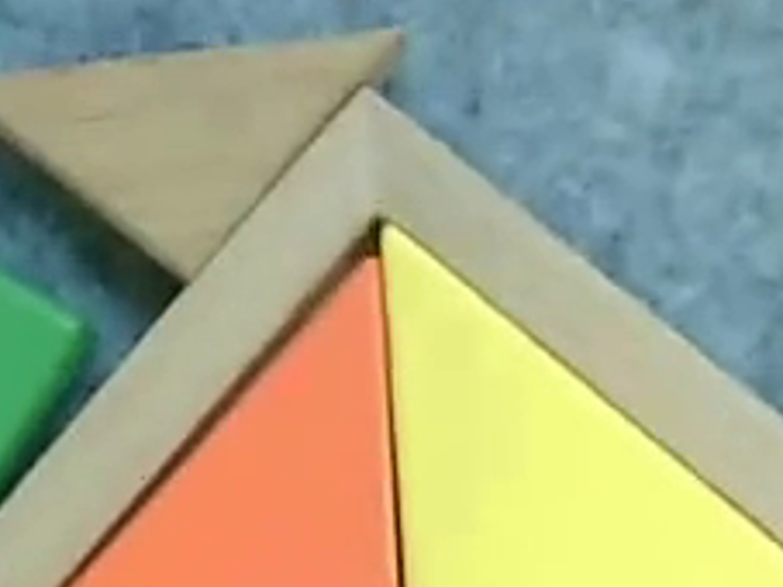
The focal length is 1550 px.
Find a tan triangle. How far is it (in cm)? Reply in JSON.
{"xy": [170, 139], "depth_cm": 15.9}
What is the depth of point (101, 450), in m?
0.16
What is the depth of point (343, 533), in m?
0.15
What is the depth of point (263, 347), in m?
0.16
